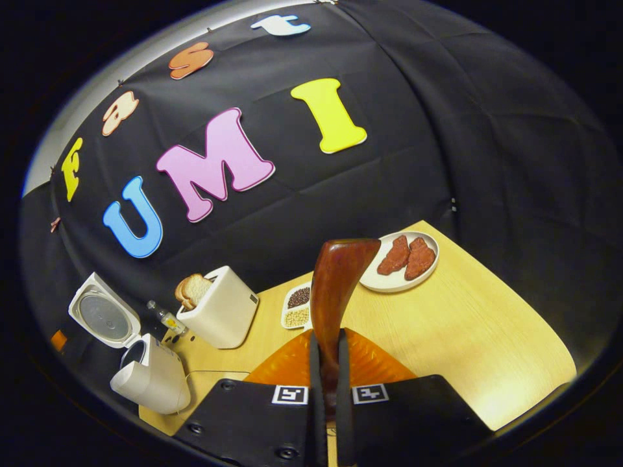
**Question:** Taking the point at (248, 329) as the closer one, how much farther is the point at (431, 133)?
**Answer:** Roughly 11.6 centimetres farther from the camera.

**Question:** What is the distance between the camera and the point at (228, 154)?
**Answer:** Somewhere near 57.6 centimetres.

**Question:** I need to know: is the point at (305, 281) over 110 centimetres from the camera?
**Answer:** no

